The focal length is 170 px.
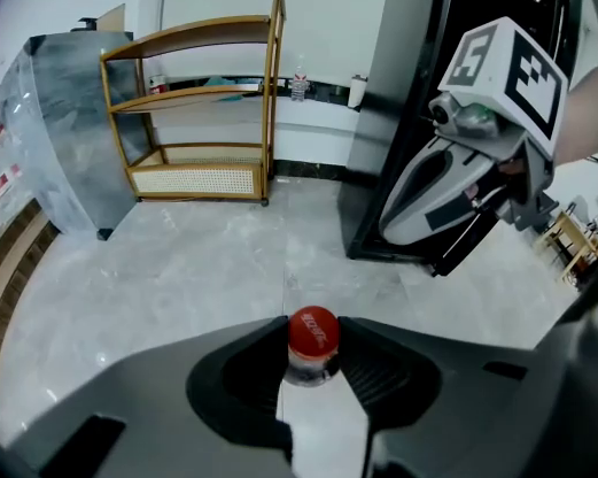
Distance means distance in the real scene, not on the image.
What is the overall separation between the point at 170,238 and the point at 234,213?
11.05 inches

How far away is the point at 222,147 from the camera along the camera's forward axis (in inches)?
32.84

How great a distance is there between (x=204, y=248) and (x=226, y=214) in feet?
0.639

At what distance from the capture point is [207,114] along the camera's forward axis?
0.709 meters

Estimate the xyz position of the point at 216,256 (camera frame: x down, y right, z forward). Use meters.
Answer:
(0.062, -0.284, 0.571)

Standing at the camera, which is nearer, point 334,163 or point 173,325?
point 173,325

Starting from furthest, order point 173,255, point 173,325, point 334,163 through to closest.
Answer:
point 334,163 → point 173,255 → point 173,325

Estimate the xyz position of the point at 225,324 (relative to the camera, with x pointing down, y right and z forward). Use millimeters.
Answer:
(229, -198, 426)

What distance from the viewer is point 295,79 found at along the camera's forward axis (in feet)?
2.186

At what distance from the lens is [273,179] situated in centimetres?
94.5

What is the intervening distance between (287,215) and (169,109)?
85.3 cm

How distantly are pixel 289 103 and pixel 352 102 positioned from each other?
1.186 ft

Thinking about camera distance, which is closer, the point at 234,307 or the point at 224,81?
the point at 234,307

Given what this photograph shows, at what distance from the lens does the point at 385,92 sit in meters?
0.346

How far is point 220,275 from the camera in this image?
52.5cm

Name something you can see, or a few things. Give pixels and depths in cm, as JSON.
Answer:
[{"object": "red cap", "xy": [313, 332], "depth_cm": 9.2}, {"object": "wooden shelf", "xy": [199, 92], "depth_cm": 41.8}]

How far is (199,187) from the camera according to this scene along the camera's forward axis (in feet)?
2.271

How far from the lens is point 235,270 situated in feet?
1.779
